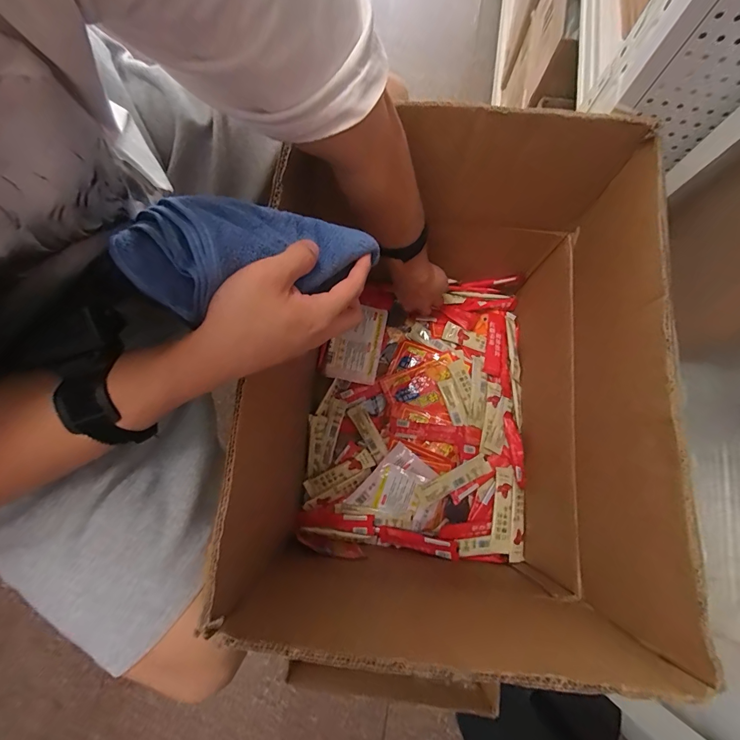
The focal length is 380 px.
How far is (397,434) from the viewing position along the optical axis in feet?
2.296

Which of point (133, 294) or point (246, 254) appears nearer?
point (246, 254)

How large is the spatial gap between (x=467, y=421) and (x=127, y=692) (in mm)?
899

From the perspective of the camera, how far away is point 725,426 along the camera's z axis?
50.3cm

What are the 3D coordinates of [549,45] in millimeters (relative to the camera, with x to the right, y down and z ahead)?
(365, -658, 766)

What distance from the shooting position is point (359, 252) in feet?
1.051

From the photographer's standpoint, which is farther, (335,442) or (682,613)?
(335,442)

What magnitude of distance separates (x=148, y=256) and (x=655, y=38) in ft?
1.672

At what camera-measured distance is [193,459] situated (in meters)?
0.395

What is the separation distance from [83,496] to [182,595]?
0.120 meters

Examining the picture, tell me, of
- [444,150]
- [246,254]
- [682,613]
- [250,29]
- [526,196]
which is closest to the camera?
[250,29]

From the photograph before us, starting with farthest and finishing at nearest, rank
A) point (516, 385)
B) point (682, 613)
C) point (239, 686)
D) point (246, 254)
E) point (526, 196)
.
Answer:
point (239, 686)
point (516, 385)
point (526, 196)
point (682, 613)
point (246, 254)

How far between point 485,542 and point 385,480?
0.190 m

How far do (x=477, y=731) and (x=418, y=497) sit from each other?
0.586m

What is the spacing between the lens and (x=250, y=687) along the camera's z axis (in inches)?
32.69

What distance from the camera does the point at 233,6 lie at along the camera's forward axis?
0.646 ft

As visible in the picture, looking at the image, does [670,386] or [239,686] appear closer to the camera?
[670,386]

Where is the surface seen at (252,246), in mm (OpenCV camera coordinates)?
(-84, -89, 271)

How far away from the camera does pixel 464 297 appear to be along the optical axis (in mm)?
759

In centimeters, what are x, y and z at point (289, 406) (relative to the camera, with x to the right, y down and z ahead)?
(-14.4, 6.6, 67.9)

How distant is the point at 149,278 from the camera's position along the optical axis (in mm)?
271

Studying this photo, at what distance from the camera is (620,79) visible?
16.38 inches

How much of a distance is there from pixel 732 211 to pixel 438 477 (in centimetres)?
57.2
